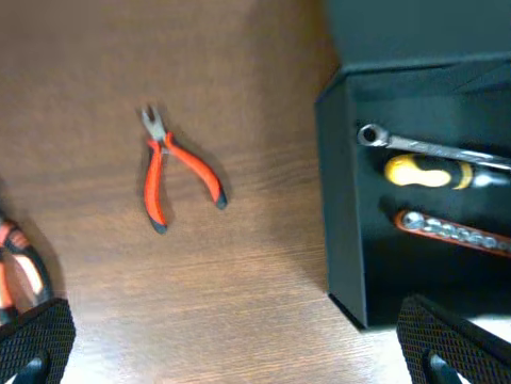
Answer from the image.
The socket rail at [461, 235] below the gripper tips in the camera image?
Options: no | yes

no

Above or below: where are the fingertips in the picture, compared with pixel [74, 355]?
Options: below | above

above

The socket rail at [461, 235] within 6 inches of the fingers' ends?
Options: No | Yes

No

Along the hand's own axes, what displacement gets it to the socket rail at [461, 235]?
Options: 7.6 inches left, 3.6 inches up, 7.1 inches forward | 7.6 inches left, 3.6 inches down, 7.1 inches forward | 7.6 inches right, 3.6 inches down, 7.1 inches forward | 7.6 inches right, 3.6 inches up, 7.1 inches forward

7.6 inches right, 3.6 inches down, 7.1 inches forward

